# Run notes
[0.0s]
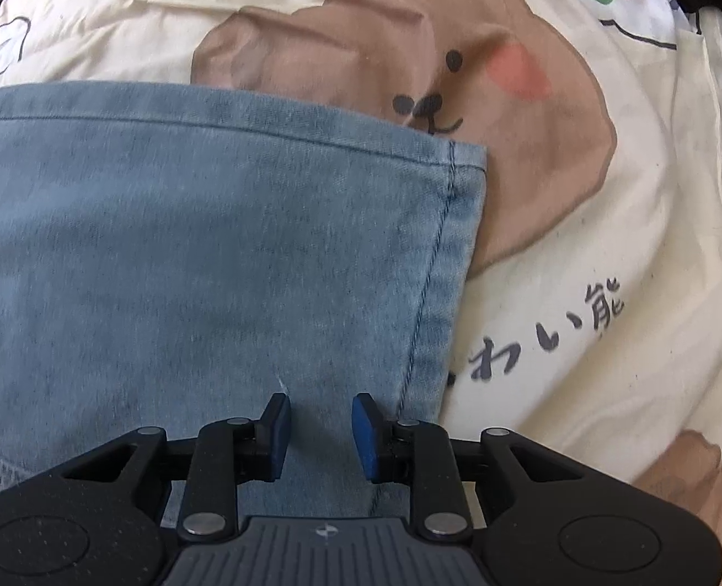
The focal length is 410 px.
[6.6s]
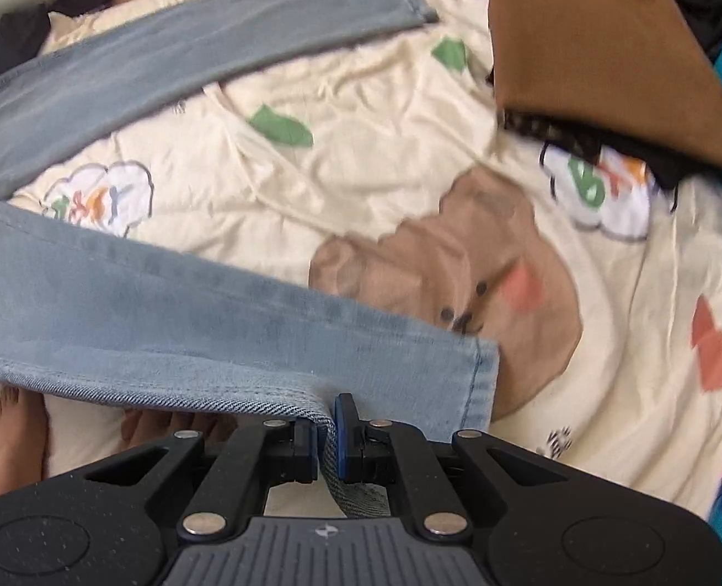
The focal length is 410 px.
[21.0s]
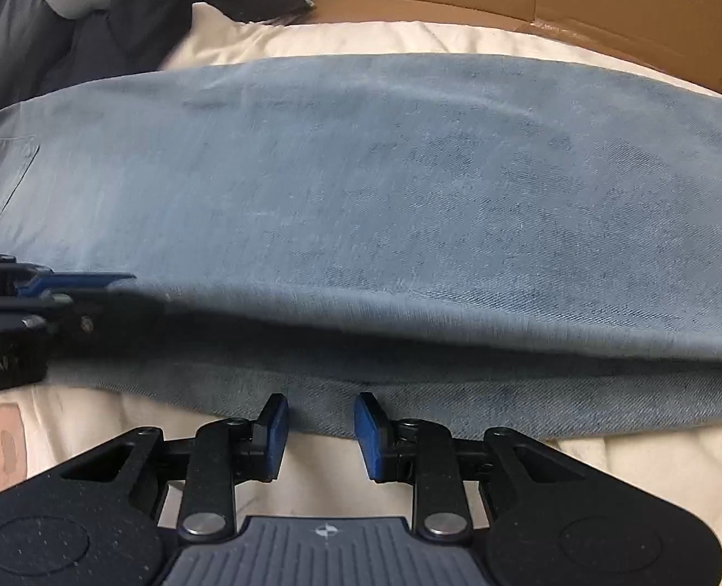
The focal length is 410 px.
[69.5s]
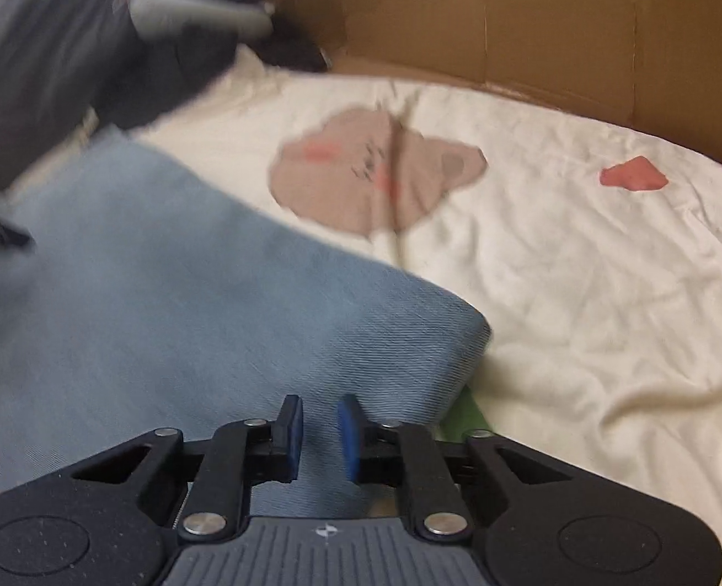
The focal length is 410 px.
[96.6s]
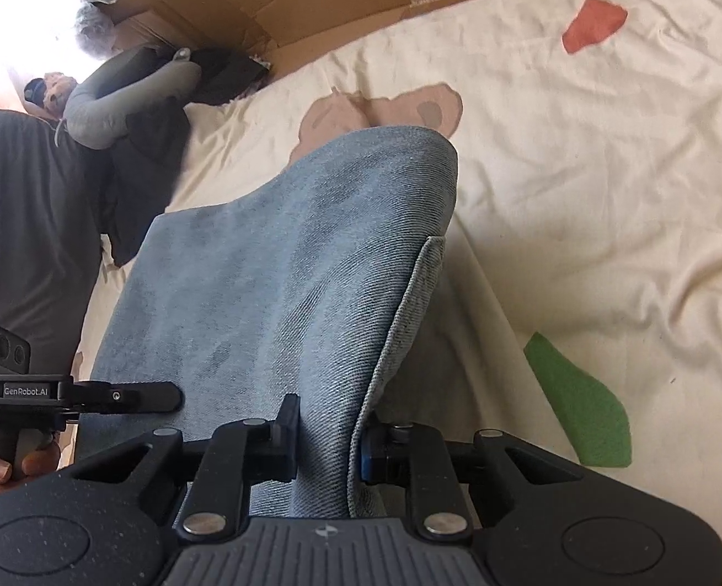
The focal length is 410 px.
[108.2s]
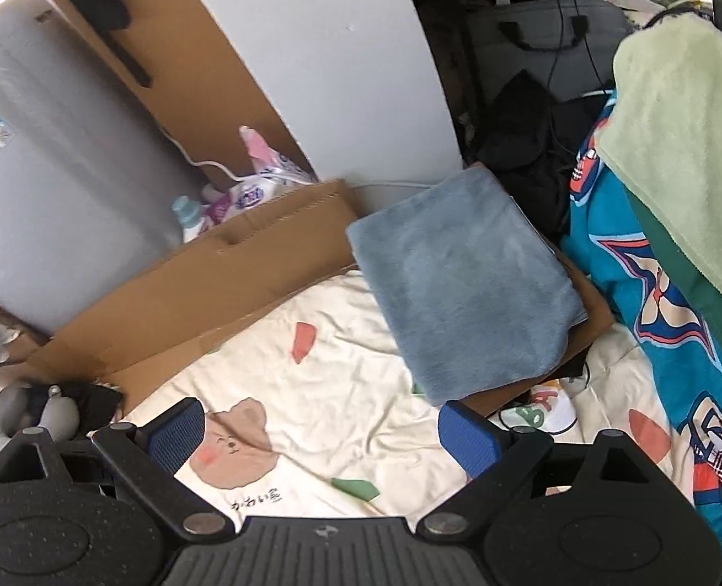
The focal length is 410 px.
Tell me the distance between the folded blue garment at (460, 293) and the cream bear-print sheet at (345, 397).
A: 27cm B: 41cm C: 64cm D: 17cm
A
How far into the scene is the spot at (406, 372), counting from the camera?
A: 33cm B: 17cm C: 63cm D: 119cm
C
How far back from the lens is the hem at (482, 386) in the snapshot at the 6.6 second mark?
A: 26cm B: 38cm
A
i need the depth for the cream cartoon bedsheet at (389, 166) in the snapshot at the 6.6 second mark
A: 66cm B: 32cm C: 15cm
B
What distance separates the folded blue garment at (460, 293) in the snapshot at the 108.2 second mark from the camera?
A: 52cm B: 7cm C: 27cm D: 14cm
A
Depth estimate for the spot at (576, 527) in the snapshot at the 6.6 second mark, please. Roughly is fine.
5cm
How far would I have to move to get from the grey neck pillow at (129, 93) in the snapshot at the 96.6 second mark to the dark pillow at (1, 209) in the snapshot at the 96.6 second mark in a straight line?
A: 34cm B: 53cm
A
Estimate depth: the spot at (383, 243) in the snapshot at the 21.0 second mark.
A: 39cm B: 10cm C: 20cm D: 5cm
C
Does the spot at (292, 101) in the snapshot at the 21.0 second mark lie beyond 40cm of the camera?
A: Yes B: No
B
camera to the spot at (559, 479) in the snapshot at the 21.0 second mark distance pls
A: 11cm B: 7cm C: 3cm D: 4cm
B
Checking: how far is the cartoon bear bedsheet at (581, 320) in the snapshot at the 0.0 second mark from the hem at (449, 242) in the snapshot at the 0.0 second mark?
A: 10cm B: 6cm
B
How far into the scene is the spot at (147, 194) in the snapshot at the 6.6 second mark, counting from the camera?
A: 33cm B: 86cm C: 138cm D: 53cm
A
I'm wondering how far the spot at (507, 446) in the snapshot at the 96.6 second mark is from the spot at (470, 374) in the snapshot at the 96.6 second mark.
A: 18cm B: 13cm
B
